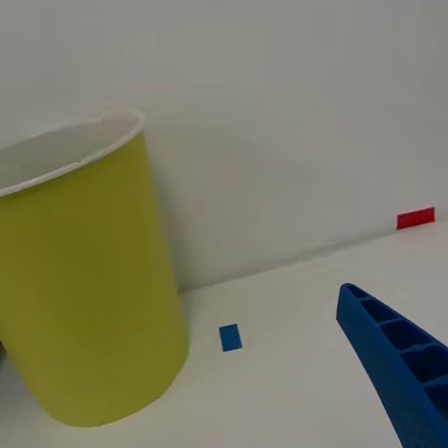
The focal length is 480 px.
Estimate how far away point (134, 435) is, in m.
0.396
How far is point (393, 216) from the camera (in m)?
0.562
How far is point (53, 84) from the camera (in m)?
0.497
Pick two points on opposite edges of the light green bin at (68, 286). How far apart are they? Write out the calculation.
Physical size ≈ 28.4 cm
Edges: (20, 143), (122, 417)
Size in pixels = √((122 − 20)² + (417 − 143)²) = 292 px
